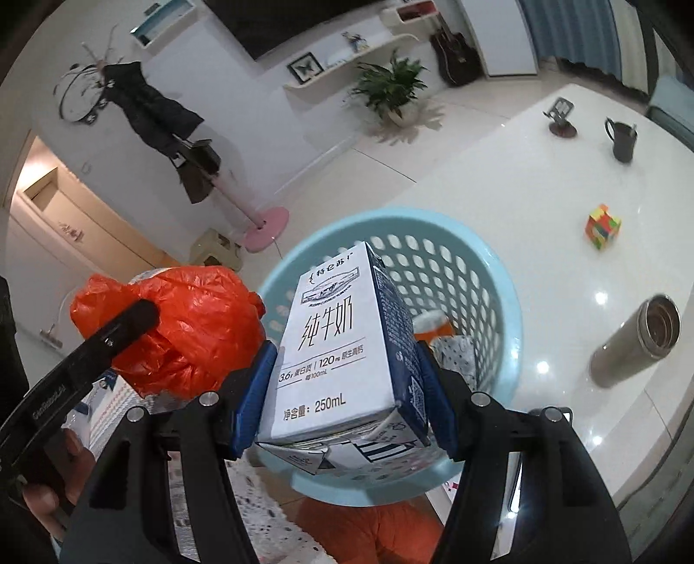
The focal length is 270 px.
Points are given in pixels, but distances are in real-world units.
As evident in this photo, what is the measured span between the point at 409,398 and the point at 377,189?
1385mm

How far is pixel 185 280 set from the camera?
5.95 inches

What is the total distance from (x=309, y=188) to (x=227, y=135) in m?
0.667

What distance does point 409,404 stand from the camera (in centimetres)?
7.5

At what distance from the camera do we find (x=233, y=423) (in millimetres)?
68

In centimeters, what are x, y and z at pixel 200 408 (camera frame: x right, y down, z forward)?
(-4.7, 4.0, 6.9)

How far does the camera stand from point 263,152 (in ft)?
5.041

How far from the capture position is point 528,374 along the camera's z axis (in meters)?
0.312

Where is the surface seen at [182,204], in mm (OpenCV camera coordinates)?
(-1114, -526, 1503)

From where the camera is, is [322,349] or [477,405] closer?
[477,405]

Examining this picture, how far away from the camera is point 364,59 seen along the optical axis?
1.307m

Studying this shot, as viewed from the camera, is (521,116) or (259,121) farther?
(259,121)

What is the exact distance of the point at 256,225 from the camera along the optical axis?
1.648 m

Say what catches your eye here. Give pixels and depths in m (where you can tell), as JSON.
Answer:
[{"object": "colour cube", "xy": [603, 226]}, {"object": "small stand", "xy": [562, 119]}, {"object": "black mug", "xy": [623, 139]}, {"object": "blue basket", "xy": [499, 278], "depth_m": 0.172}, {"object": "milk carton", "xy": [338, 347], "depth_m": 0.100}, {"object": "orange-and-white bottle", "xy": [430, 326], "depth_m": 0.339}]

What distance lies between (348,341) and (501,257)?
0.438m

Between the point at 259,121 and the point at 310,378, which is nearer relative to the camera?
the point at 310,378

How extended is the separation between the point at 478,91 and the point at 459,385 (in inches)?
85.89

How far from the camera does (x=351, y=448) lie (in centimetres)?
8.3
